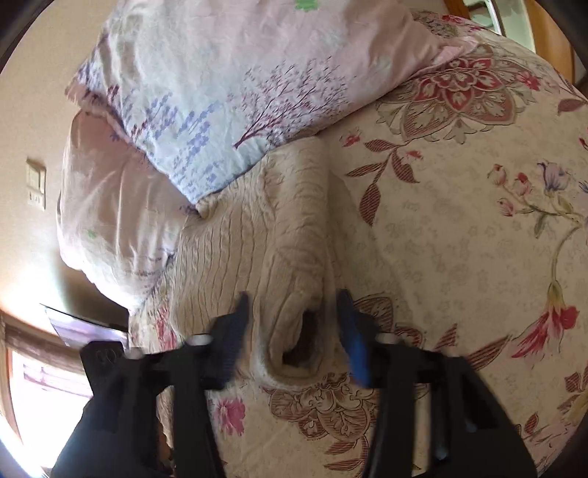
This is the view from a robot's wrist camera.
**Question:** Which would the camera see as farther away: point (301,297) or point (336,202)?
**Answer:** The farther one is point (336,202).

**Question:** how much further is point (201,171) than point (297,292) from the cam
**Answer:** Roughly 14.3 cm.

**Question:** Which is the far one, point (139,141) or point (325,53)?
**Answer:** Point (139,141) is the farther one.

